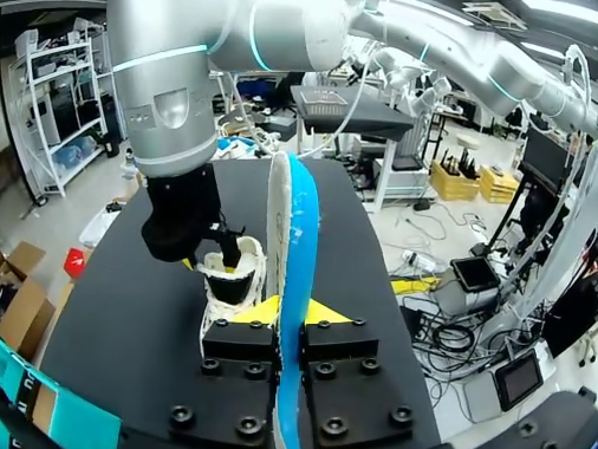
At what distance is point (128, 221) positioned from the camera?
1.854 ft

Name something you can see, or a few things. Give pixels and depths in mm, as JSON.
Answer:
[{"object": "insole", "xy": [292, 286], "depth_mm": 90}, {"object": "shoe", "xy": [231, 286], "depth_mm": 339}]

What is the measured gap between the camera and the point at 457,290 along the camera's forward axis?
0.95 meters

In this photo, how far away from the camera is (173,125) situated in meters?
0.19

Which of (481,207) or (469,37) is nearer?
(481,207)

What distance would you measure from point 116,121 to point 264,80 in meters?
2.55

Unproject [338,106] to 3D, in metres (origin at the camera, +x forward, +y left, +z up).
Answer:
(1.330, -0.235, 0.682)

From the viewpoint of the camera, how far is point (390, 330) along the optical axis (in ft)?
1.24

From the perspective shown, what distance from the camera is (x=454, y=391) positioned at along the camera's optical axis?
0.74 m

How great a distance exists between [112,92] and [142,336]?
396.1 cm

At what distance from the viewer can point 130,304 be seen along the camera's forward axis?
0.38m

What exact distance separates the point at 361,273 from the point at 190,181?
1.175ft

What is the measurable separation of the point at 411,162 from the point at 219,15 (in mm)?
1995

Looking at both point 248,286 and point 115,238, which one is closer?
point 248,286

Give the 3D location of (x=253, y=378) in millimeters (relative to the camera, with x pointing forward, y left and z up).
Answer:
(66, 14, -49)

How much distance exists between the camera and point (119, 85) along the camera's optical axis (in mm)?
152

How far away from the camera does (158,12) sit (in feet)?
0.39

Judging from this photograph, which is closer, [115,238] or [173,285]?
[173,285]
